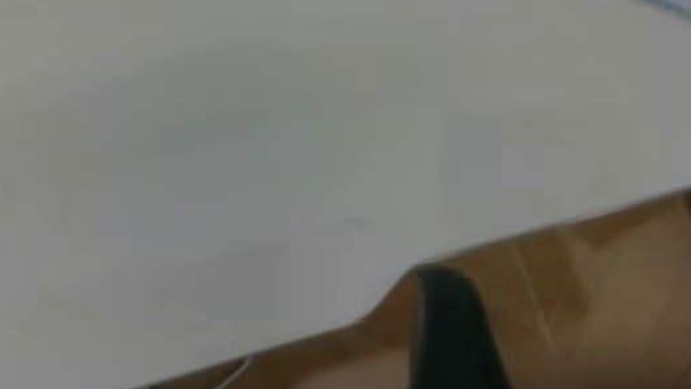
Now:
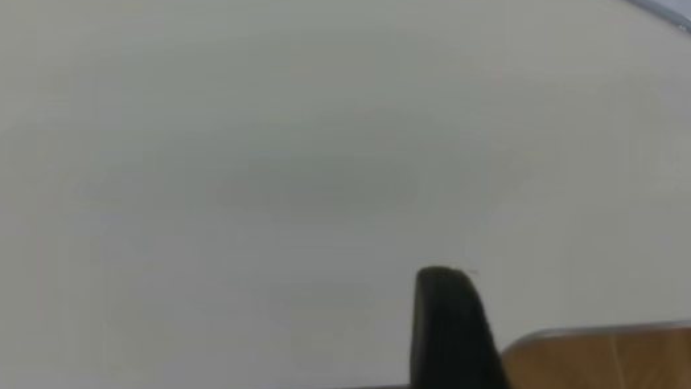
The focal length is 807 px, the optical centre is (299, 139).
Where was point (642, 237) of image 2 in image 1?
[498, 156]
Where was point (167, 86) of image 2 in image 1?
[19, 88]
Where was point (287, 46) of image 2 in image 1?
[136, 26]
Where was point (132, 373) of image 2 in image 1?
[44, 385]
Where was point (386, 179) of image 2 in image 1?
[258, 145]
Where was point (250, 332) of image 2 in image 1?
[153, 320]
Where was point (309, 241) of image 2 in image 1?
[195, 220]
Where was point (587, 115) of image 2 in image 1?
[435, 48]
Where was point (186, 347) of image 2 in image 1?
[93, 348]
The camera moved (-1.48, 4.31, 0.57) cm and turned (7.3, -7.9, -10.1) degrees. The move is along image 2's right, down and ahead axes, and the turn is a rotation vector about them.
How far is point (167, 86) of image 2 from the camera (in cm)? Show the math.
Match in image 1: (19, 88)
Lens distortion: small
With the camera's turn undone = (19, 88) rotated by (-7.3, 7.9, 10.1) degrees = (143, 154)
Disparity in y = 154 − 86 = 68 px
Pixels from centre = 154 − 139 = 15 px
Depth = (focal length × move down − pixels from centre × move ahead) ÷ disparity = (807 × 4.31 − 15 × 0.57) ÷ 68 = (3478.17 − 8.55) ÷ 68 = 3469.62 ÷ 68 = 51.0 cm
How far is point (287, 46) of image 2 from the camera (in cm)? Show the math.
Match in image 1: (136, 26)
Lens distortion: small
With the camera's turn undone = (136, 26) rotated by (-7.3, 7.9, 10.1) degrees = (263, 114)
Disparity in y = 114 − 46 = 68 px
Pixels from centre = 114 − 139 = -25 px
Depth = (focal length × move down − pixels from centre × move ahead) ÷ disparity = (807 × 4.31 − (-25) × 0.57) ÷ 68 = (3478.17 − (-14.25)) ÷ 68 = 3492.42 ÷ 68 = 51.4 cm
